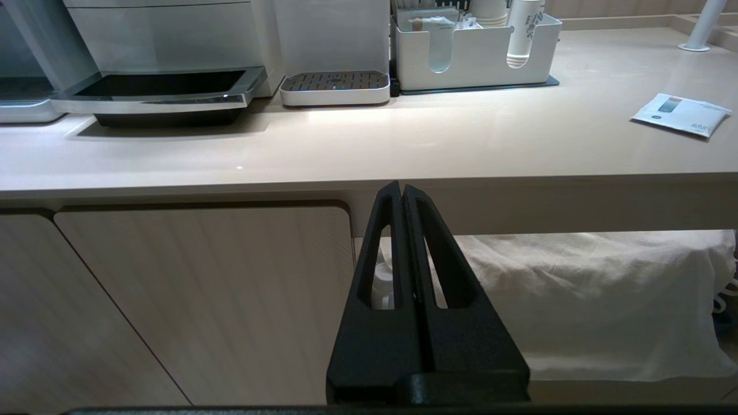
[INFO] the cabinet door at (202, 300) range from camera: 0.608 metres
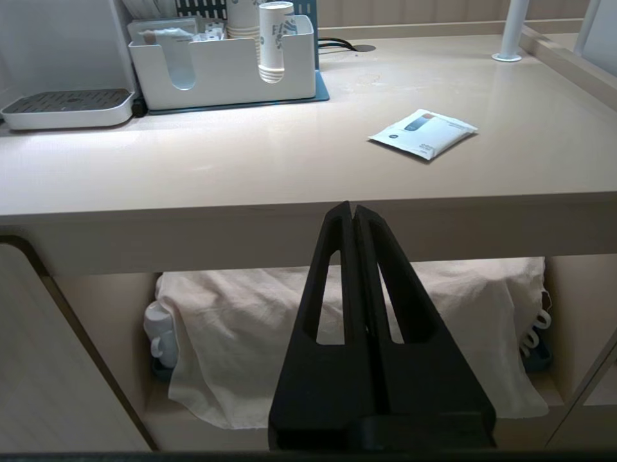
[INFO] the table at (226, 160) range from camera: 0.546 metres
